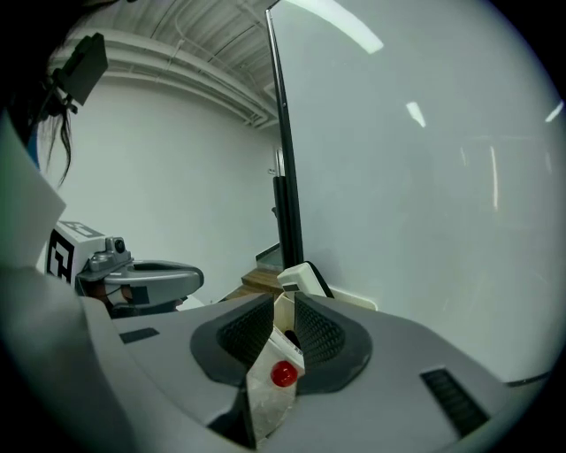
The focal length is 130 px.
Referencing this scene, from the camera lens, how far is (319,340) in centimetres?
6.9

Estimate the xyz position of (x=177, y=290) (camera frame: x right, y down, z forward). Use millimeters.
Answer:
(-104, 63, 103)

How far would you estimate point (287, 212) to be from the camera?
0.203 metres

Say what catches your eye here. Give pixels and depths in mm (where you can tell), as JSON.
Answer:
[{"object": "whiteboard", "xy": [424, 178]}, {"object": "white marker", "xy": [281, 364]}, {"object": "white eraser", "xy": [301, 277], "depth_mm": 143}]

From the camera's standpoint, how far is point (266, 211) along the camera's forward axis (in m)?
2.310

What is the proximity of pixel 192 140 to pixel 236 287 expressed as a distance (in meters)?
1.979

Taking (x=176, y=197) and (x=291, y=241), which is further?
(x=176, y=197)

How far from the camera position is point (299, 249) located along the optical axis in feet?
0.671

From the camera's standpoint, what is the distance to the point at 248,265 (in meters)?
1.925

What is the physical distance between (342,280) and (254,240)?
77.72 inches

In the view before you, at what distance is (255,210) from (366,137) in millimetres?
2047

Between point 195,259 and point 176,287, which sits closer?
point 176,287

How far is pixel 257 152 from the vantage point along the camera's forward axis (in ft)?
6.985

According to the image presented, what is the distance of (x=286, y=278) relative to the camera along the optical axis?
6.33 inches

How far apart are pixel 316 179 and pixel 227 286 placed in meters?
1.855

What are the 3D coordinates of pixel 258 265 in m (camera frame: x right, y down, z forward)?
(-0.397, 0.626, 2.040)

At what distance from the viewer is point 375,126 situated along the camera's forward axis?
103 mm

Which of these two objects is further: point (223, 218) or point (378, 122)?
point (223, 218)
